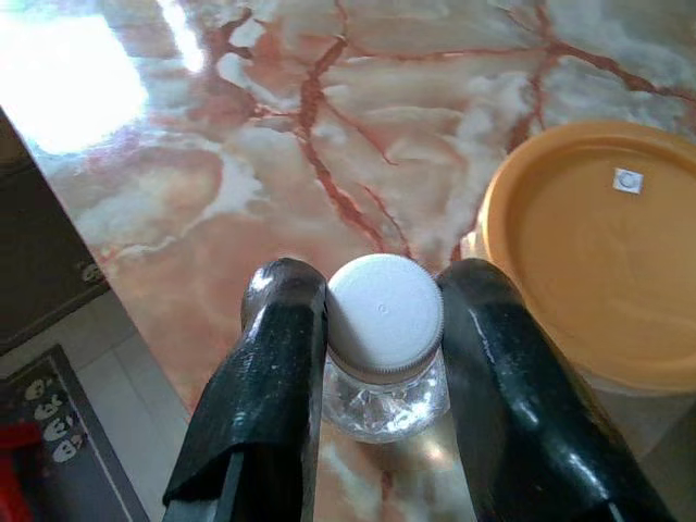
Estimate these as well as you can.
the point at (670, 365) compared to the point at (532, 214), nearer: The point at (670, 365)
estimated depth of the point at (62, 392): 36.2 inches
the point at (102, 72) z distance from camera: 11.7 inches
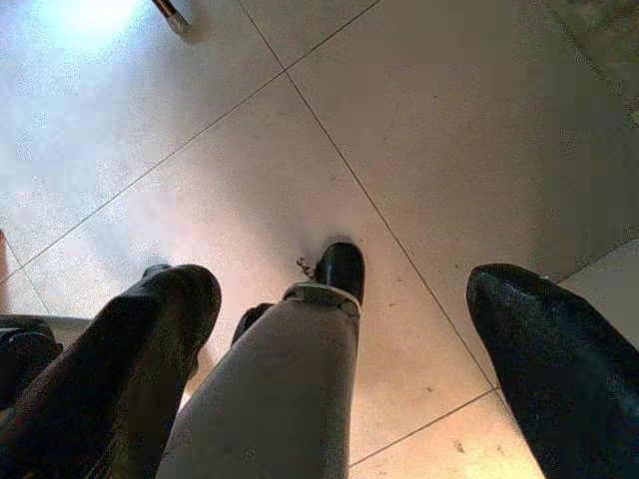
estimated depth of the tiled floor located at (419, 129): 22.9 inches
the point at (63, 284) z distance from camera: 27.1 inches
